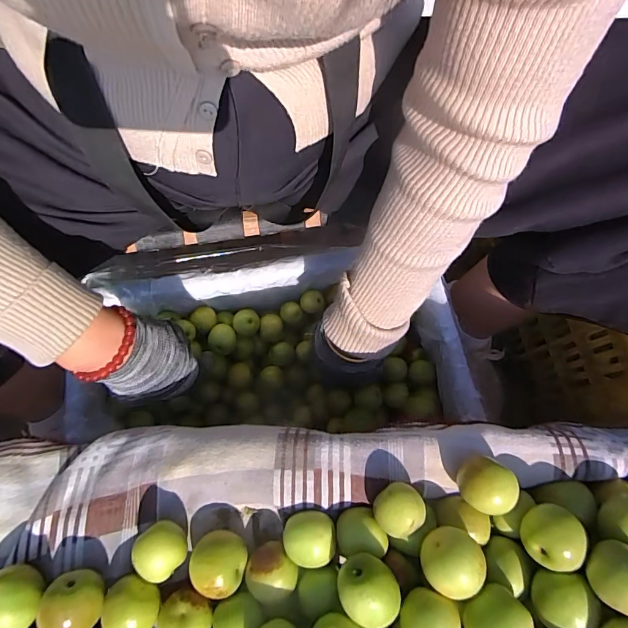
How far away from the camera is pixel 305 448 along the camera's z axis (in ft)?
0.927

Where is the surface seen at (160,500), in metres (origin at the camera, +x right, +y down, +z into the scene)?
(-0.104, 0.126, 0.285)

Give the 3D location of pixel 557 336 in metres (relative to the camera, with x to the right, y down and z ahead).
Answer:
(0.319, 0.030, 0.560)

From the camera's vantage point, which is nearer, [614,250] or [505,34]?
[505,34]

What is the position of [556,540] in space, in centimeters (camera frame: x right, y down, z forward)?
(13.4, 12.5, 23.9)

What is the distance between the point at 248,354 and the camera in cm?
54.2

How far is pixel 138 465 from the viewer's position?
298 mm

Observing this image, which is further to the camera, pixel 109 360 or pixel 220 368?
pixel 220 368

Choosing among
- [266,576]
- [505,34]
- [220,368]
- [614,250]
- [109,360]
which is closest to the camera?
[505,34]

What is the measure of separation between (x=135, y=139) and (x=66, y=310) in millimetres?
126

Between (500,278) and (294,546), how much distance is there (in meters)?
0.332

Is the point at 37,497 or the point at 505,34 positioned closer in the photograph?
the point at 505,34

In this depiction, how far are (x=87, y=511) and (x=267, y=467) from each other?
127mm

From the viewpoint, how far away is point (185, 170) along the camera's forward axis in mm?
296

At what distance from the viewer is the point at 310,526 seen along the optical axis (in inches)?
10.18

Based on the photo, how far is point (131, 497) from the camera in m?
0.287

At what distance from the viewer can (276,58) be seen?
0.759ft

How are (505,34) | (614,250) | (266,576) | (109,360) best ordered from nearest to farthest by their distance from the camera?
1. (505,34)
2. (266,576)
3. (614,250)
4. (109,360)

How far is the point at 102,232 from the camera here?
361 mm

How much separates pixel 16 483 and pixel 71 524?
0.171 ft

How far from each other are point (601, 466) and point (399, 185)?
0.738 ft

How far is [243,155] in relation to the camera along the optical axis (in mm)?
287

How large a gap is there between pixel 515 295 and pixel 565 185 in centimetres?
17.1
